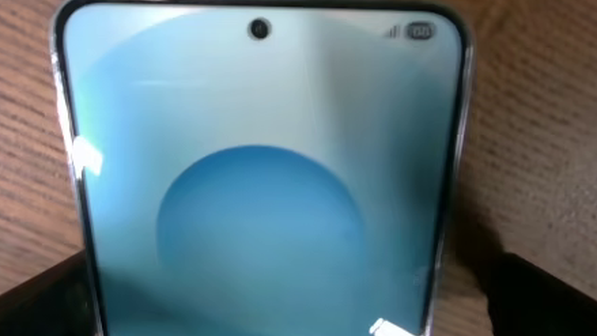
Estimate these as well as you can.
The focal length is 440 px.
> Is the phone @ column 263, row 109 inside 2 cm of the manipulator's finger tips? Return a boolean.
False
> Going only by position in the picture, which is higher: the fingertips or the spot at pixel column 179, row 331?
The fingertips
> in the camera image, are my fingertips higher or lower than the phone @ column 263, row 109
Lower
